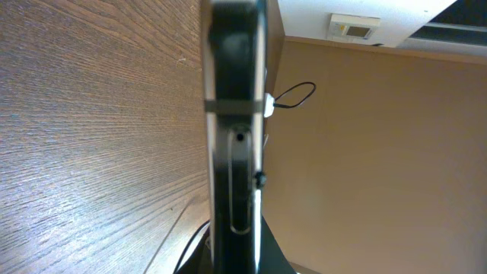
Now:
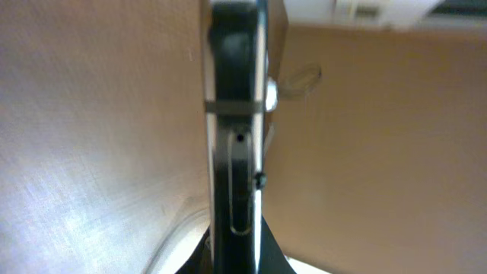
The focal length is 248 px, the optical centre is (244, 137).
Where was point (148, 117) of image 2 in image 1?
[166, 124]
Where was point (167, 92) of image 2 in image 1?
[181, 102]
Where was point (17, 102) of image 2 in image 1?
[78, 110]
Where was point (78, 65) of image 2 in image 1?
[120, 80]
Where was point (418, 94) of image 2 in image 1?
[404, 109]
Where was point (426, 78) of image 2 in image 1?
[411, 94]
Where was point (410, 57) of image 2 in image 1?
[397, 74]
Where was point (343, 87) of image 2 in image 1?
[335, 99]
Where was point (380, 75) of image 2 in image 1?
[369, 89]
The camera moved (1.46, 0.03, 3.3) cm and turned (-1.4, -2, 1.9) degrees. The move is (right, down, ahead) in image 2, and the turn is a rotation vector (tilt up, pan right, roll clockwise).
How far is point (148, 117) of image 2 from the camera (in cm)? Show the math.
Same point in image 1: (166, 124)
Lens distortion: small
With the camera's turn undone = (166, 124) rotated by (1.4, 2, -1.9) degrees = (175, 121)
Shift in x = 175 - 148 = 27 px
Pixels from centre = 175 - 244 = -69 px
Depth = (focal length * move right - pixels from centre * move ahead) / shift = (248 * 1.46 - (-69) * 3.3) / 27 = (362.08 - (-227.7)) / 27 = 589.78 / 27 = 21.8 cm
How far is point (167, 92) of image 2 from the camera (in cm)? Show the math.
Same point in image 1: (181, 102)
Lens distortion: small
With the camera's turn undone = (181, 102) rotated by (1.4, 2, -1.9) degrees = (189, 98)
Shift in x = 189 - 167 = 22 px
Pixels from centre = 189 - 244 = -55 px
Depth = (focal length * move right - pixels from centre * move ahead) / shift = (248 * 1.46 - (-55) * 3.3) / 22 = (362.08 - (-181.5)) / 22 = 543.58 / 22 = 24.7 cm
